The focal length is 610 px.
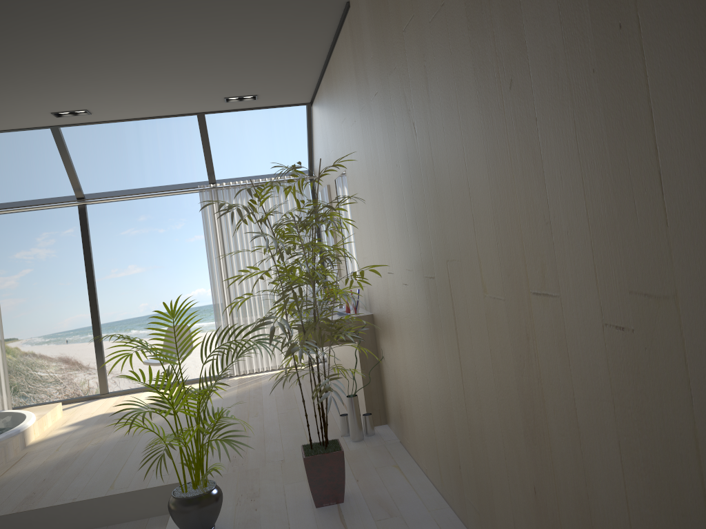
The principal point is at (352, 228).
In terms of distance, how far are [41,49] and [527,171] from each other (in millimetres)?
3440

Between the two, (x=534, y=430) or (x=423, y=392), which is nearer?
(x=534, y=430)

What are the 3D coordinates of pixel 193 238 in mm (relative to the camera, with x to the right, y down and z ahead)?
(-4344, 293, 16611)

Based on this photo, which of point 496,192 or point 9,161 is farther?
point 9,161

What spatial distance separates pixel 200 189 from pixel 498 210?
5.10 meters

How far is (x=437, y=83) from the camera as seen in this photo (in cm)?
231

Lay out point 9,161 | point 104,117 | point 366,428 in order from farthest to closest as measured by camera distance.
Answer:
1. point 9,161
2. point 104,117
3. point 366,428

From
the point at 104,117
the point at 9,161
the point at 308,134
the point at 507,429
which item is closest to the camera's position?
the point at 507,429

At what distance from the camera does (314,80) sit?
5.42 meters

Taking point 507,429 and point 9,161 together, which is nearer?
point 507,429

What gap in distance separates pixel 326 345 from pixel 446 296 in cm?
184

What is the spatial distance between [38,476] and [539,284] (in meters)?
3.88

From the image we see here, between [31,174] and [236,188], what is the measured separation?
1108cm

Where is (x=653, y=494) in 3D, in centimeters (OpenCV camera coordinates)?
(63, 56, 128)

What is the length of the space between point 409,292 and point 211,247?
3.82m

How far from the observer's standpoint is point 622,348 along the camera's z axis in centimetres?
133

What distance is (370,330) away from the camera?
426 centimetres

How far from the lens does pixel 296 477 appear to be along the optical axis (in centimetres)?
348

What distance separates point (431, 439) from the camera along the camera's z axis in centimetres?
308

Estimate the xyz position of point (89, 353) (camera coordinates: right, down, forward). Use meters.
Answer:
(-6.75, 3.22, 15.63)

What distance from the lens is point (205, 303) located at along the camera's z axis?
1659 cm

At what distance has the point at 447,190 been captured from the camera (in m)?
2.35

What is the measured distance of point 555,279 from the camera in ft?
5.20
